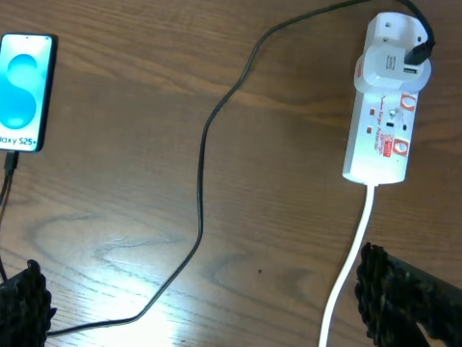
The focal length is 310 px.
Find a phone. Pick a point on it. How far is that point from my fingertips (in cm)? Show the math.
Where the fingertips would meet: pixel (192, 286), depth ~ 9.5 cm
Phone: pixel (28, 49), depth ~ 40.9 cm
Forward = object depth - fingertip depth = 40.9 - 9.5 = 31.4 cm
Right of the fingertips ~ -21.8 cm
Down from the fingertips ~ -19.6 cm
Total distance = sqrt(forward**2 + right**2 + down**2) = sqrt(31.4**2 + (-21.8)**2 + (-19.6)**2) = 43.0 cm
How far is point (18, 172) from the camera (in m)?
0.406
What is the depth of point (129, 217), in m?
0.392
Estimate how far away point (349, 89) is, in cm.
39.0
